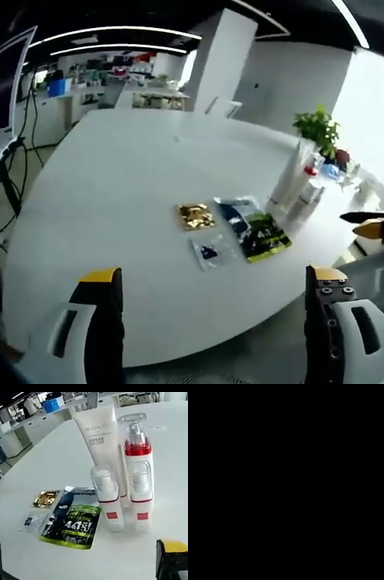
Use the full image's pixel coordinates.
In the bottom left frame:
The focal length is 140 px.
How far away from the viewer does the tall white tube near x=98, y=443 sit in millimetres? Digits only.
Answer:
200
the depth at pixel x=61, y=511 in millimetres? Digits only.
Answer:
311
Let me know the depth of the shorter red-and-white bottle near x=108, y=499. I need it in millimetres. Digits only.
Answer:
184
